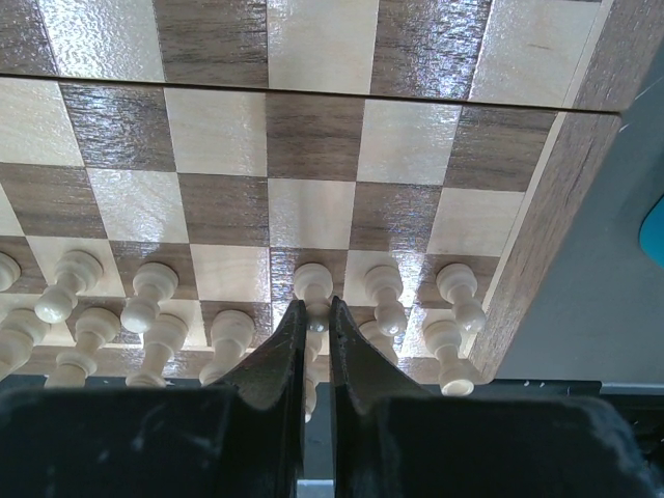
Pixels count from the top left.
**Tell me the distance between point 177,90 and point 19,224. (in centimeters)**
It's about 8.4 cm.

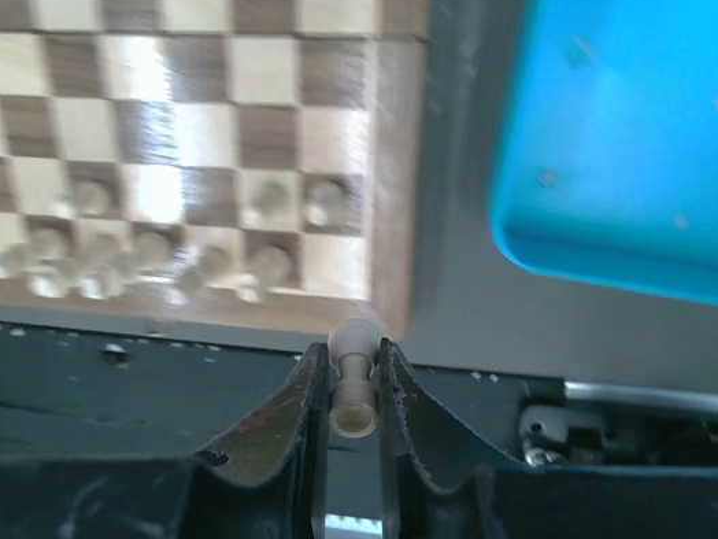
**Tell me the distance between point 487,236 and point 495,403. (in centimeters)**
It's about 10.0 cm.

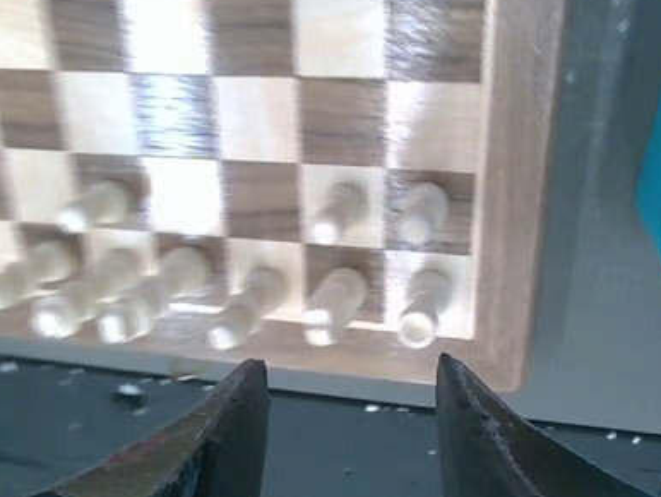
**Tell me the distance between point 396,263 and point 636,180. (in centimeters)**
It's about 9.1 cm.

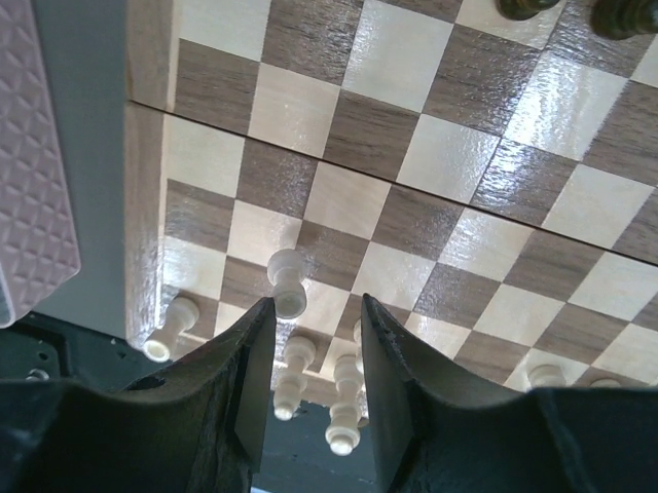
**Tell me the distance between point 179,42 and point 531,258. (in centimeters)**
It's about 16.2 cm.

